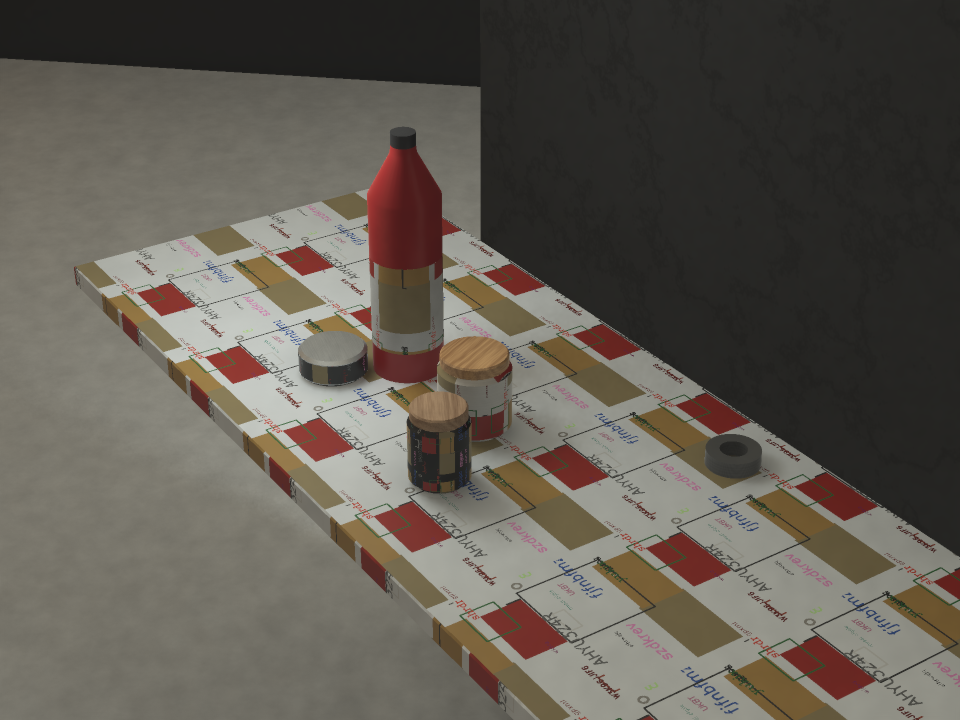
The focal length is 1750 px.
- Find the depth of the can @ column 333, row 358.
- Maybe 6.9 ft.
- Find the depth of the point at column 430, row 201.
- Maybe 6.7 ft.
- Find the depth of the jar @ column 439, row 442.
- Maybe 6.2 ft.
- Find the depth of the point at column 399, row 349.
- Maybe 6.9 ft.
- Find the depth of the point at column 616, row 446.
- Maybe 6.6 ft.
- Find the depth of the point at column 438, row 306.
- Maybe 6.9 ft.
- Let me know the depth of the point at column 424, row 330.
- Its depth is about 6.9 ft.
